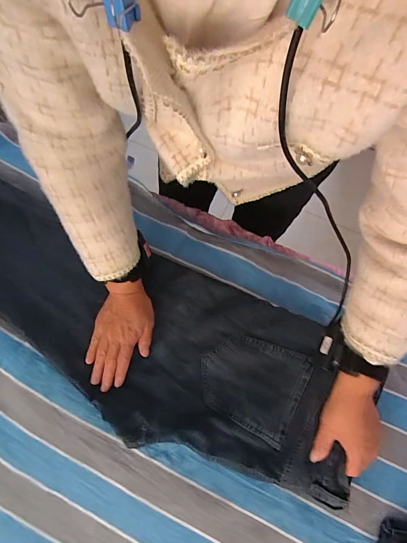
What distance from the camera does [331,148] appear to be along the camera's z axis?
0.26 m

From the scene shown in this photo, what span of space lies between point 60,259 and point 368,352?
55.9 centimetres

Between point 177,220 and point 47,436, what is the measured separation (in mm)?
426

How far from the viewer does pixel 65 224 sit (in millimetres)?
458

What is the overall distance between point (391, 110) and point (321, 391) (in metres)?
0.41

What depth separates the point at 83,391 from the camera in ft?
1.78

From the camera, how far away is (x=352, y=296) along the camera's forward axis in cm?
43.7

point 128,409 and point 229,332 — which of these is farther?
point 229,332

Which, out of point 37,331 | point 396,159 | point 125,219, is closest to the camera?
point 396,159

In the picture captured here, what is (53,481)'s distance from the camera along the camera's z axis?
500 millimetres

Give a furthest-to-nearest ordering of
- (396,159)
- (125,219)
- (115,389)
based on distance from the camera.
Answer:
(115,389) → (125,219) → (396,159)

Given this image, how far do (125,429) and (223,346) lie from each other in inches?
7.87

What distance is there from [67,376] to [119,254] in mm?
233

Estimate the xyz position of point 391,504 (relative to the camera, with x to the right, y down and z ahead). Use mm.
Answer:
(287, 356, 473)

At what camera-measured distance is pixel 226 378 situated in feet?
1.76

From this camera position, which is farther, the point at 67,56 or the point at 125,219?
the point at 125,219

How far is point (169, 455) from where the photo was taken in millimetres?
508

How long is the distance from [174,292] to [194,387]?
16.6 centimetres

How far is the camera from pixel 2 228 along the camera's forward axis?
0.69 metres

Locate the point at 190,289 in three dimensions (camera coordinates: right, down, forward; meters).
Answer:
(-0.022, 0.034, 0.594)

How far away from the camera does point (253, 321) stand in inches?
22.37

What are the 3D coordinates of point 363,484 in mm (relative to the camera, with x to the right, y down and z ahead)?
(250, 335, 490)

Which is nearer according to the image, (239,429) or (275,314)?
(239,429)
